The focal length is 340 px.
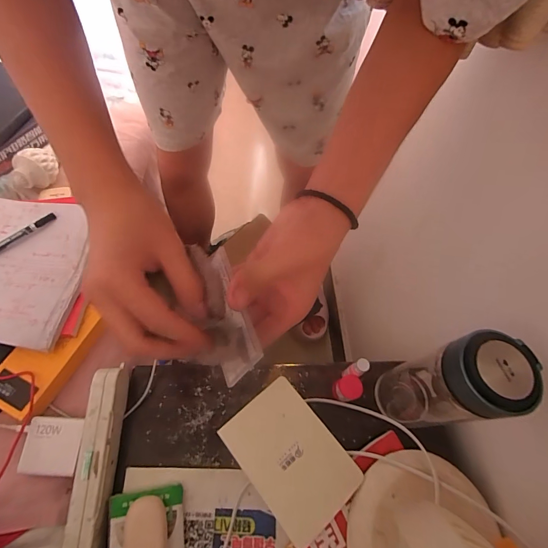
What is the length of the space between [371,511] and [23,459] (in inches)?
14.91

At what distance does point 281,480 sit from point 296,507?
29mm

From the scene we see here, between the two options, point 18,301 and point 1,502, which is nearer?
point 1,502

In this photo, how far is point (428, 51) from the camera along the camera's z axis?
0.267m

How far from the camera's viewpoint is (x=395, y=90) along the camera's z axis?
0.884 ft

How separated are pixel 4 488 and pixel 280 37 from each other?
2.021 feet

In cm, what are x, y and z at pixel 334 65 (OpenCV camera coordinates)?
(8.5, -29.5, 45.7)

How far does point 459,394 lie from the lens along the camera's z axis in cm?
32.0

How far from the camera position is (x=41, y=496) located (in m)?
0.380

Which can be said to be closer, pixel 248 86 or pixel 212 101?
pixel 248 86

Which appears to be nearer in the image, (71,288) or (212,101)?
(71,288)

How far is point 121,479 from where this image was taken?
1.309 feet

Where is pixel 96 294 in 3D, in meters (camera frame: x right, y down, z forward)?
(-0.114, 0.012, 0.216)

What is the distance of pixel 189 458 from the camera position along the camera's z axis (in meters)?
0.421

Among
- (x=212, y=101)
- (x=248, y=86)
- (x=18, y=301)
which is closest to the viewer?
(x=18, y=301)

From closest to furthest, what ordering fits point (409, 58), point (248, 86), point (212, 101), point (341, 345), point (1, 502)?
point (409, 58) < point (1, 502) < point (248, 86) < point (212, 101) < point (341, 345)

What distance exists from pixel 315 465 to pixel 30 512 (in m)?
0.312

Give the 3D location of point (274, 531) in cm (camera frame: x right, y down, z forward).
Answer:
(-0.1, 28.6, 40.2)

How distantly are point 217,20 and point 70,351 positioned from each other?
454mm

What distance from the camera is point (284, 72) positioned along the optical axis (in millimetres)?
456

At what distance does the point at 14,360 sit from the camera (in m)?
0.413

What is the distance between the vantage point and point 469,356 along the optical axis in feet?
1.029

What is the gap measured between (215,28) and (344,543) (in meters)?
0.614
